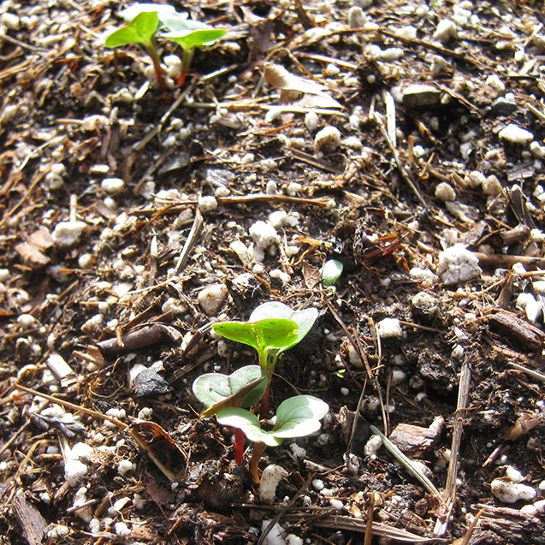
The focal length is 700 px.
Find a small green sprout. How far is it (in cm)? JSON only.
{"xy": [255, 382], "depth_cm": 13.3}
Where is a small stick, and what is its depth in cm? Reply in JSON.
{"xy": [239, 201], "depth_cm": 17.6}
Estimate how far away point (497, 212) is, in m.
0.175
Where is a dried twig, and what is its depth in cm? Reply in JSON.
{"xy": [454, 450], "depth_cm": 14.2}
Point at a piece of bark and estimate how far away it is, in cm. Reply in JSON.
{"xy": [139, 340], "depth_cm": 16.0}
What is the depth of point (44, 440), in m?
0.159
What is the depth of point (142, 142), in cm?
19.8
